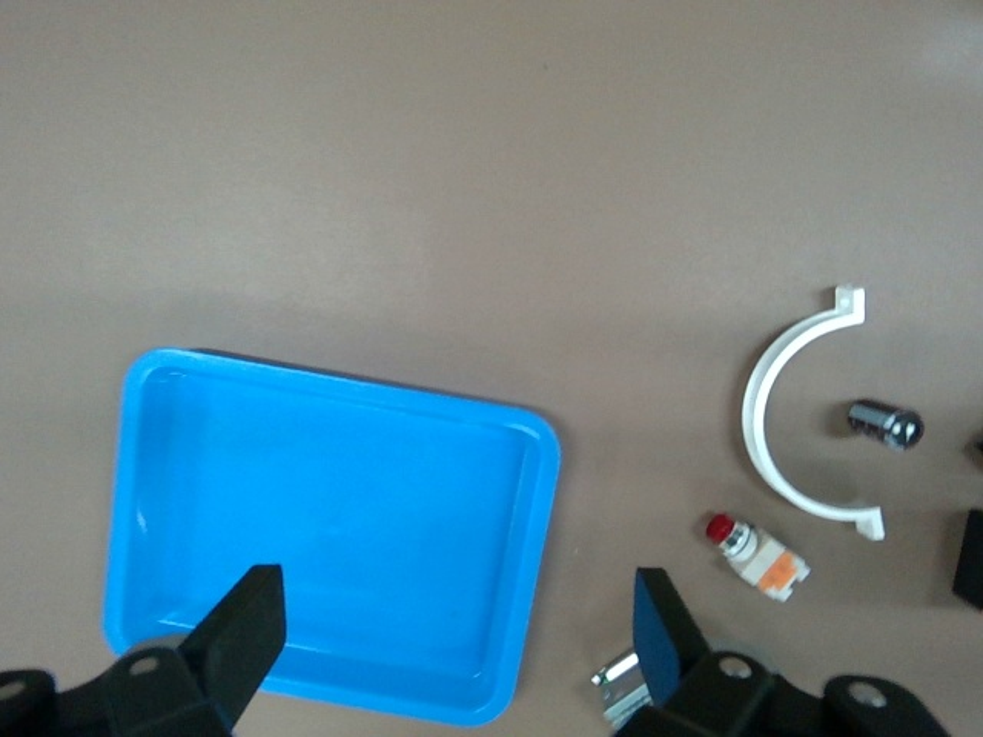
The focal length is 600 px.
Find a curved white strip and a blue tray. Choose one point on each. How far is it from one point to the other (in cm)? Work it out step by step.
Curved white strip: pixel (848, 310), depth: about 44.3 cm
Blue tray: pixel (397, 499), depth: about 48.2 cm
Gap in the image plane: about 37.5 cm
Depth gap = 48.2 - 44.3 = 3.9 cm
Straight-line distance = sqrt(gap in the image plane^2 + depth gap^2) = sqrt(37.5^2 + 3.9^2) = 37.7 cm
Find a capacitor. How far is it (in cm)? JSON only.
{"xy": [899, 429], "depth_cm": 42.0}
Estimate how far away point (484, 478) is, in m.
0.479
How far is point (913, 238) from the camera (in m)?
0.451
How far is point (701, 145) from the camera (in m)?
0.443
